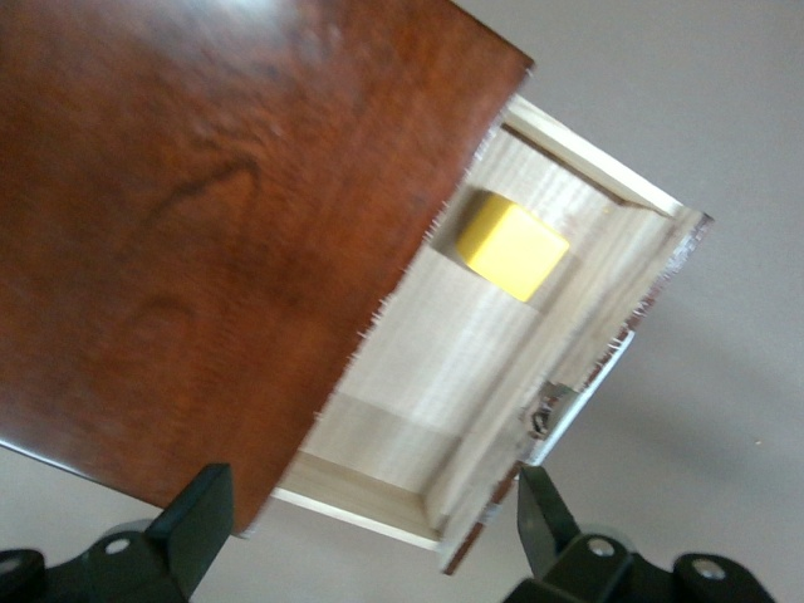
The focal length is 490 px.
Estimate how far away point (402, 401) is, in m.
0.401
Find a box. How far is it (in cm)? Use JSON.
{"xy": [189, 212], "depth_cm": 25.4}
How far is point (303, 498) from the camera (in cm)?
36.2
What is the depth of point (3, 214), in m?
0.250
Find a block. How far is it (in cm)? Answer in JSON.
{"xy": [509, 245], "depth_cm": 30.9}
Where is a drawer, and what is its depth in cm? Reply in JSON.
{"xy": [427, 364], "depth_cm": 39.2}
